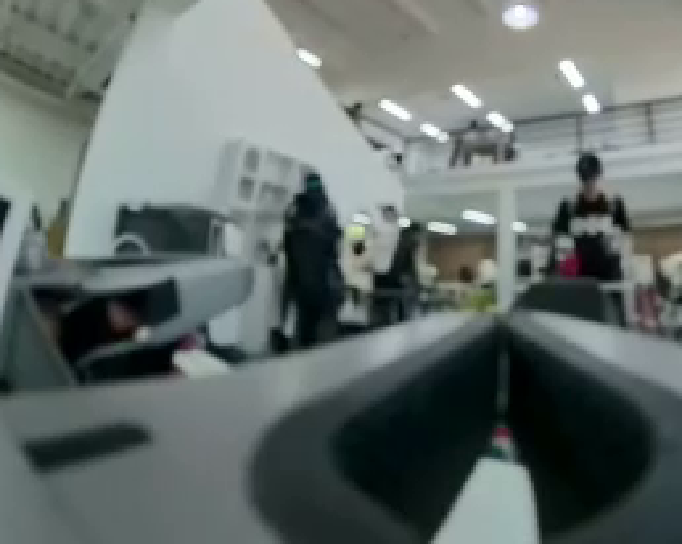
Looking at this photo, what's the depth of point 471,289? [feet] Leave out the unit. 25.9
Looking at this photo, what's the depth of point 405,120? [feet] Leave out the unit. 27.7
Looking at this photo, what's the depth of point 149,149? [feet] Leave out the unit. 10.4
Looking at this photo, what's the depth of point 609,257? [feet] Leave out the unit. 7.1
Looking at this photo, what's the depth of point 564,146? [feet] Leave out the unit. 19.0
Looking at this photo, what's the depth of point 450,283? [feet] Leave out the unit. 27.5
